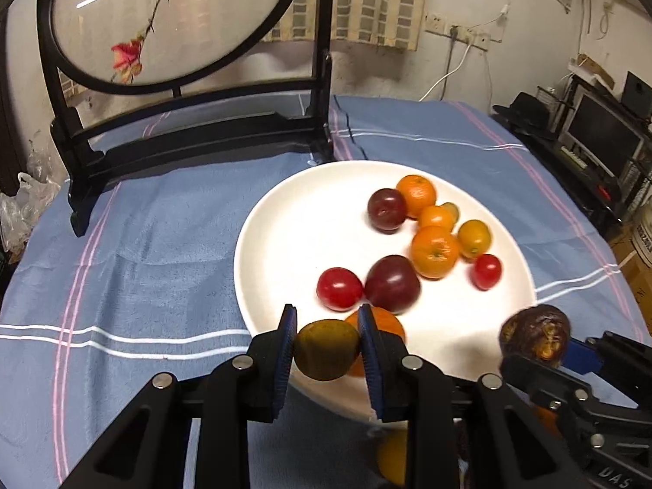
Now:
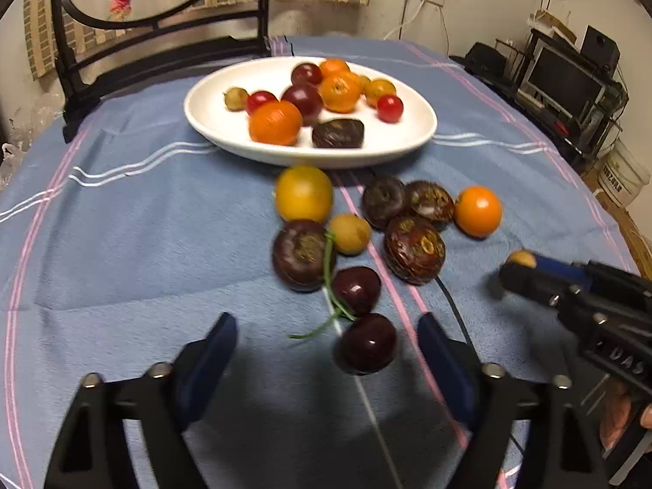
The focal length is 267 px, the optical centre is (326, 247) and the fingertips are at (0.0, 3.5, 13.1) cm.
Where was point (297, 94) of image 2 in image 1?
[392, 278]
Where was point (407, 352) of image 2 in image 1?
out of view
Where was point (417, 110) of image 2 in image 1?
[513, 268]
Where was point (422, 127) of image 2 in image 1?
[518, 290]
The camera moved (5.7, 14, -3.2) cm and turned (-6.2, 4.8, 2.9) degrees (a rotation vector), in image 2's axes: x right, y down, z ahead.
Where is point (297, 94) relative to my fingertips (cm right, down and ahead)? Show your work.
Match in image 1: (392, 278)
Lens distortion: too large to triangulate
Estimated depth ≈ 20.8 cm
Right of the camera ≈ -2.5 cm
Down from the camera ≈ -13.6 cm
Offset = (right, down, depth) − fingertips = (-2.5, -13.6, 20.8) − (0.0, 3.5, 13.1) = (-2.5, -17.1, 7.7) cm
Would the fingertips close on that exact spot? no
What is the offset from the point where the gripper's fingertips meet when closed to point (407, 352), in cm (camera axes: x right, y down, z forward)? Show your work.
Match in image 1: out of view, so can't triangulate
Estimated depth ≈ 13.1 cm
Right of the camera ≈ 4.4 cm
Down from the camera ≈ 5.7 cm
Offset = (right, down, depth) − fingertips = (4.4, 5.7, 13.1) − (0.0, 3.5, 13.1) = (4.4, 2.2, 0.0) cm
Would the fingertips close on that exact spot? no
